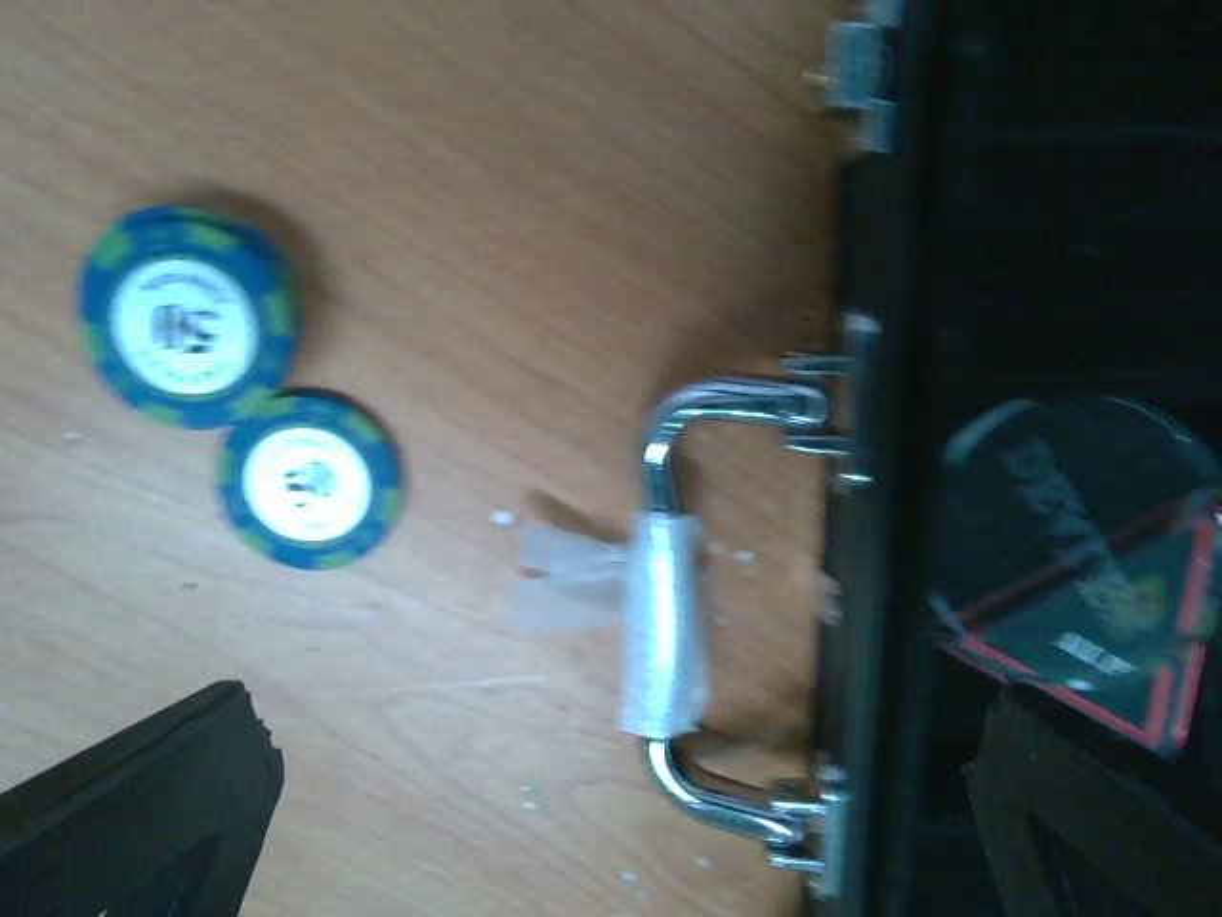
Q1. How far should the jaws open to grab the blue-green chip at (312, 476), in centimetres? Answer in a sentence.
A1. The blue-green chip at (312, 476) is approximately 4.0 cm in width.

